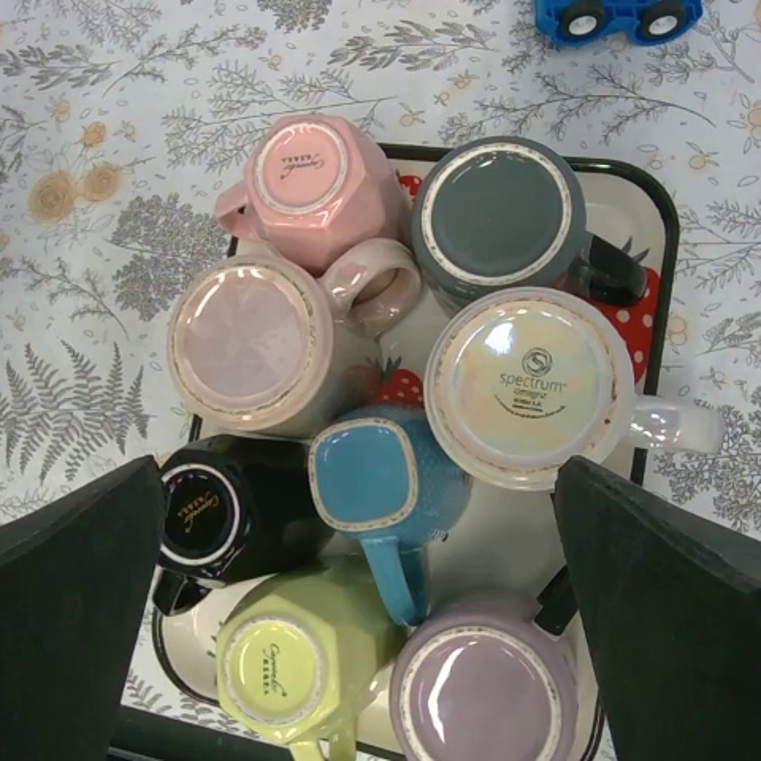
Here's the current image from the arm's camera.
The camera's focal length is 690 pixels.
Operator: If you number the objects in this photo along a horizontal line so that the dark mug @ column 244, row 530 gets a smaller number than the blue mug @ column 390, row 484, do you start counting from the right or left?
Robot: left
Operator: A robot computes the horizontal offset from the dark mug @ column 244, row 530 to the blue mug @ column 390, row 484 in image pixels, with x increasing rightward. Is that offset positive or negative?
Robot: positive
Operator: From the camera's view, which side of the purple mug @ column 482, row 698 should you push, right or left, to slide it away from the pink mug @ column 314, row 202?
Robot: left
